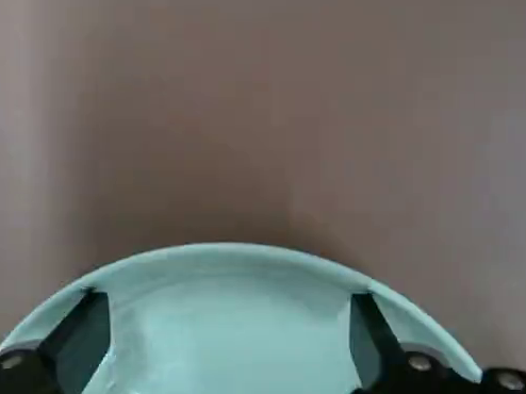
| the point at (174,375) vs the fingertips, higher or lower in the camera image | lower |
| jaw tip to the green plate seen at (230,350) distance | 0.021 meters |
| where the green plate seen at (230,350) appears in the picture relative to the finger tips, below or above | below |
